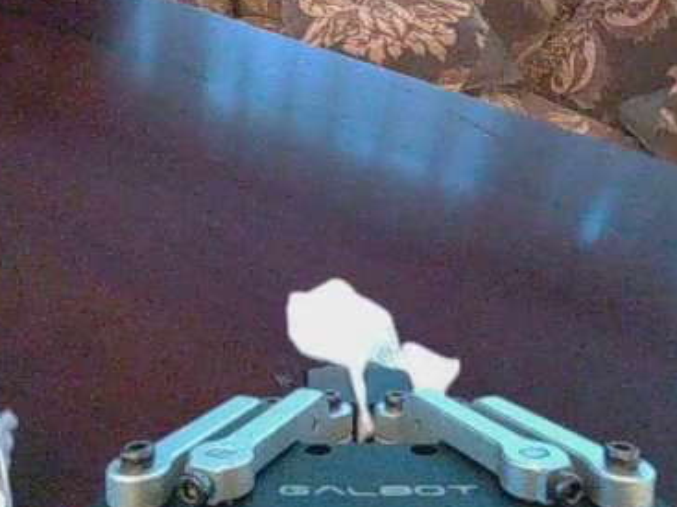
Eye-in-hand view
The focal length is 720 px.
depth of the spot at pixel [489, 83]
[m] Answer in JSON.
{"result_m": 1.148}
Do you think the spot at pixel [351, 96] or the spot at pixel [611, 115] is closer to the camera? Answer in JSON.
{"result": "spot at pixel [351, 96]"}
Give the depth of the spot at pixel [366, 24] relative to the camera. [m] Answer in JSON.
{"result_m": 1.157}
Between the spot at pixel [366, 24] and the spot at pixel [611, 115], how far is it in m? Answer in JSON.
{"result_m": 0.433}
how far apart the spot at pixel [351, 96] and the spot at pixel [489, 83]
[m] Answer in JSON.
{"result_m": 0.832}
